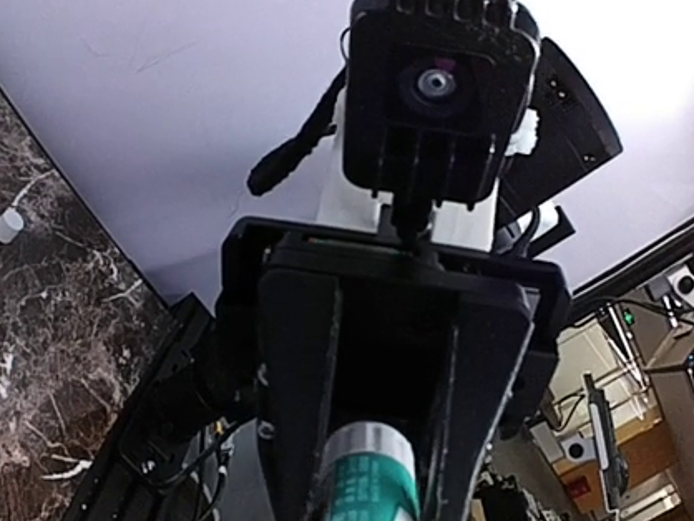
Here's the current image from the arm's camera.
What's the 3D distance the point at (183, 306) to the point at (190, 342)?

About 5.7 cm.

Nearer to camera: the point at (158, 387), or the point at (497, 480)?

Should be the point at (158, 387).

If you measured straight from the point at (497, 480) to the point at (95, 311) with a ruler, what would you get?

I'd say 365.2 cm.

please estimate depth for the point at (226, 473)

Estimated at 57.5 cm.

